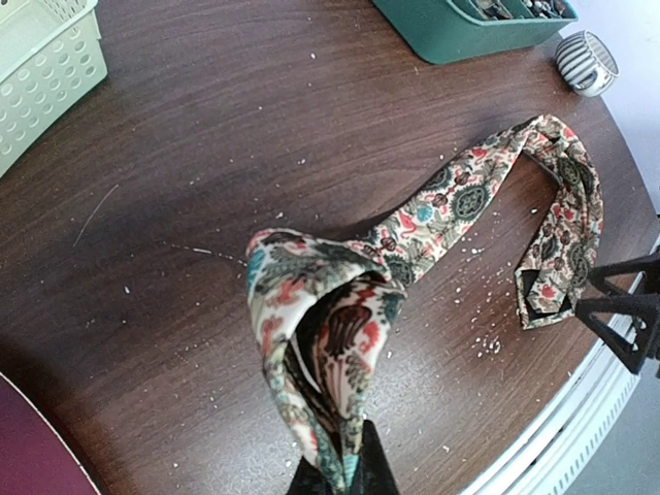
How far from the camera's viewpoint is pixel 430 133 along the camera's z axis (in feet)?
0.993

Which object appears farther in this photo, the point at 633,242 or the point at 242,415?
the point at 633,242

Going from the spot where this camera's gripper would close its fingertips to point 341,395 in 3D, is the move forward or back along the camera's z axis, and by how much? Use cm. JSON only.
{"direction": "back", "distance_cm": 1.8}

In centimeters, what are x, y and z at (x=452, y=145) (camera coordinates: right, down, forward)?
(10.7, -10.6, 30.8)

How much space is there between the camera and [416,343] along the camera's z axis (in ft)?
0.857

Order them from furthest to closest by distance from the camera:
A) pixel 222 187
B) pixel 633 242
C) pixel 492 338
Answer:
pixel 633 242
pixel 492 338
pixel 222 187

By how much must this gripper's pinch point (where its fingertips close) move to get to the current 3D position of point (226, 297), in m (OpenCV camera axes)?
(-0.078, -0.025, 0.132)

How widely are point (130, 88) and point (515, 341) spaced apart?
0.407m

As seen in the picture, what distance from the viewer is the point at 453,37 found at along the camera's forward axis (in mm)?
273

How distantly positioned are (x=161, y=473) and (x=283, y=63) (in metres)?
0.341

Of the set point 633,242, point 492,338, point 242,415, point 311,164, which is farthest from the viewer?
point 633,242

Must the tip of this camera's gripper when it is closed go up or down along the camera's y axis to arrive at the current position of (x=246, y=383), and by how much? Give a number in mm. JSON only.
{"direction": "down", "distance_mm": 33}

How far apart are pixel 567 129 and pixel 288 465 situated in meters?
0.392

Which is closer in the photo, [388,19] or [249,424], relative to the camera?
[249,424]

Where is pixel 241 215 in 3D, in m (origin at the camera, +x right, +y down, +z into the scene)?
(-0.070, -0.030, 0.239)

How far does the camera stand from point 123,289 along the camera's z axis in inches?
8.06

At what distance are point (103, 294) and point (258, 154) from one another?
153 mm

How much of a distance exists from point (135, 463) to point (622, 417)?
0.556 meters

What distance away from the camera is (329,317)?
91mm

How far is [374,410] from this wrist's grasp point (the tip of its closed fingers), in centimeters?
16.3

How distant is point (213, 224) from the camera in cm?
23.2

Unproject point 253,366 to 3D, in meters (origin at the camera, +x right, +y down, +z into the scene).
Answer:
(-0.059, 0.074, 0.223)

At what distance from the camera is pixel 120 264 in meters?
0.206

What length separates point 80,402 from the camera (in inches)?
7.09

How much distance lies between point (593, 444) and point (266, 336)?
0.454 metres

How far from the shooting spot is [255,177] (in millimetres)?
246

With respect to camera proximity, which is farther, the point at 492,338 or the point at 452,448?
the point at 492,338
